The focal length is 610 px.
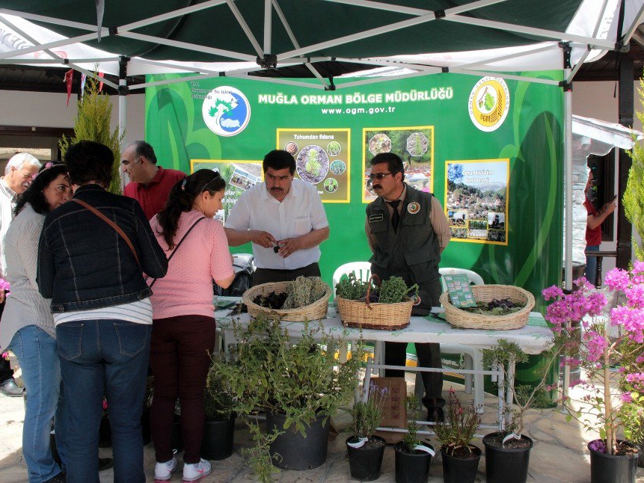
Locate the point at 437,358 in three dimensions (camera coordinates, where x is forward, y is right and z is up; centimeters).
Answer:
(414, 79, -80)

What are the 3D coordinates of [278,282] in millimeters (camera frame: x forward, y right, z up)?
(4263, -301, -284)

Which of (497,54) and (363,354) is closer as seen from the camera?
(363,354)

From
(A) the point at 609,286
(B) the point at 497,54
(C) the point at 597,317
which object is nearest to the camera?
(A) the point at 609,286

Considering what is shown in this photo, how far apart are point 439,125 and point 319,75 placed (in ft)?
4.28

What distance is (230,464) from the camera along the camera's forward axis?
3.76 m

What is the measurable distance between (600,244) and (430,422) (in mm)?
5503

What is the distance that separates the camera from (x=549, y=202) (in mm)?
4801

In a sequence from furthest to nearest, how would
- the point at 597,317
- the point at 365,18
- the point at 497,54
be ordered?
the point at 597,317 > the point at 497,54 > the point at 365,18

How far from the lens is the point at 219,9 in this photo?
13.7 feet

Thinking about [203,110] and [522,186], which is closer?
[522,186]

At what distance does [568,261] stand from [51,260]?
11.6 ft

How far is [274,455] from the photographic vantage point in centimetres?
351

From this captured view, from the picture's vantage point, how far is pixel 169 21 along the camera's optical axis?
437cm

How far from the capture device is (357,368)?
3.56 meters

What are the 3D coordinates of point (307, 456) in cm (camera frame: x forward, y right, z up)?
(363, -8, -128)

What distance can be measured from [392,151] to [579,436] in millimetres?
2908

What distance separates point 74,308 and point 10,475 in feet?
5.26

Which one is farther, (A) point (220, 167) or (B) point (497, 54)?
(A) point (220, 167)

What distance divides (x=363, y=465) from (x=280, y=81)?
3257mm

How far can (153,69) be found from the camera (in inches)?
199

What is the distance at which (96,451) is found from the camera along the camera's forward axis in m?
2.95

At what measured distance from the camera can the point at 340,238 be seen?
5.93 m
